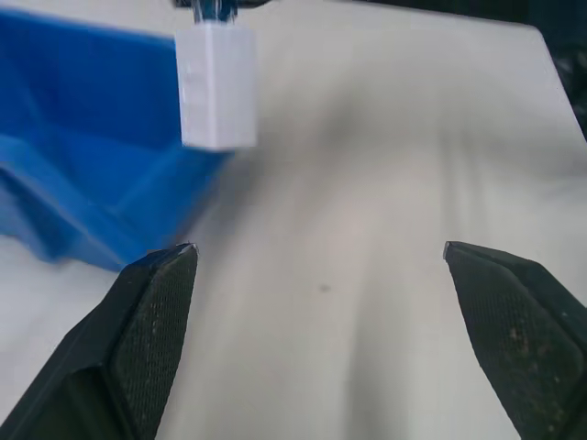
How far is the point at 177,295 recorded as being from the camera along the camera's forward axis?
8.4cm

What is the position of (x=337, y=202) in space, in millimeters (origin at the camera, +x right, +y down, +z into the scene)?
(31, -14, 254)

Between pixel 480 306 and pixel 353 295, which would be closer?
pixel 480 306

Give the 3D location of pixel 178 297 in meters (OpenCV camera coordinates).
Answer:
(-0.027, 0.018, 0.085)

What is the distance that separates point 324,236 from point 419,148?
138 mm

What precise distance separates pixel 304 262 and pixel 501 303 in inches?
5.64

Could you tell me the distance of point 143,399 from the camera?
0.067 meters

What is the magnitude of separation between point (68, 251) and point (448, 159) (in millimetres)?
280

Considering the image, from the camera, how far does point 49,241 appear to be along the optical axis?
0.178 meters

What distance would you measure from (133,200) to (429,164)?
228 millimetres

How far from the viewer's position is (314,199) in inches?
9.94

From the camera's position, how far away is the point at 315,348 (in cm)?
17.8

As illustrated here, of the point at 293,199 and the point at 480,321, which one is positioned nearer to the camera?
the point at 480,321

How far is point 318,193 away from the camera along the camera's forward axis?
257mm

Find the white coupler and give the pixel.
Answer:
(217, 87)

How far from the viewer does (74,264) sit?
196 mm

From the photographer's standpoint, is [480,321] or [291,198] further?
[291,198]

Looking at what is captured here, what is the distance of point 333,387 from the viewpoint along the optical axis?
165 millimetres
